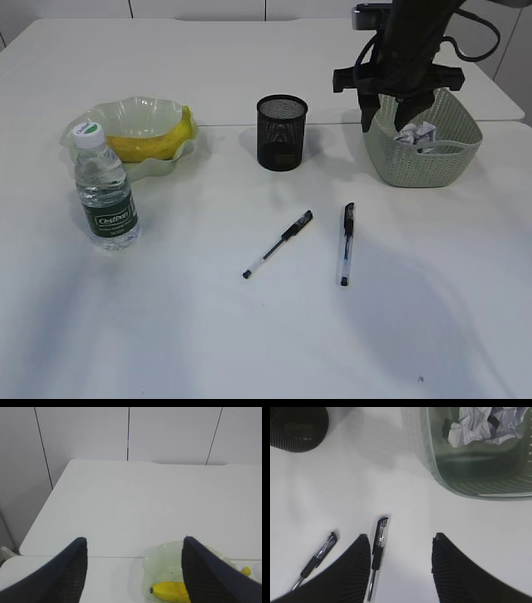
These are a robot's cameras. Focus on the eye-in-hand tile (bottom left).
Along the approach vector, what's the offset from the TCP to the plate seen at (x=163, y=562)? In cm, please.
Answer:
~29.2 cm.
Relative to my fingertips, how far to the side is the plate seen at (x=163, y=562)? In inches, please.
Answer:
Right 2.9 in.
